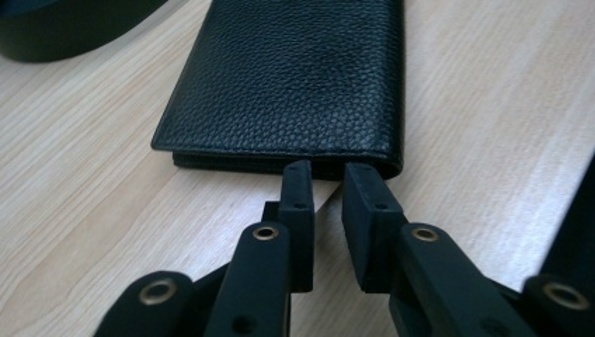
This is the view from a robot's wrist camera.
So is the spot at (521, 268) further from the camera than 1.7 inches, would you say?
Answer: yes
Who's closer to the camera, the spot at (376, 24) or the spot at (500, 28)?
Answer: spot at (376, 24)
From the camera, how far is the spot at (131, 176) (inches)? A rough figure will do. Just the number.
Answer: 5
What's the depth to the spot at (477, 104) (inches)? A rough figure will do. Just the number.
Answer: 5
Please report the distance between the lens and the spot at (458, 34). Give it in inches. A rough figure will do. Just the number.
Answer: 6
